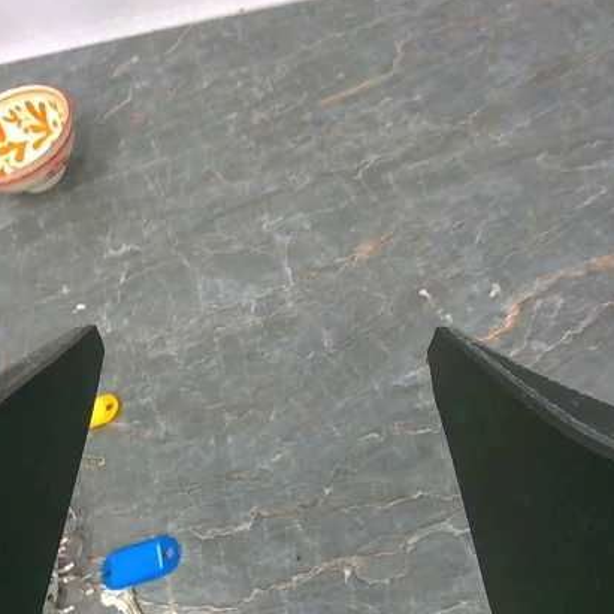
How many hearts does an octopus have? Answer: An octopus has three hearts.
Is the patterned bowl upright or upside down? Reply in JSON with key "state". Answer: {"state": "upright"}
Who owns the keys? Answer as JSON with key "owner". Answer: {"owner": "can't tell from the photo"}
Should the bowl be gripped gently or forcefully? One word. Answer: Gently
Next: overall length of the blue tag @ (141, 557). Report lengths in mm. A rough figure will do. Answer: About 50 mm
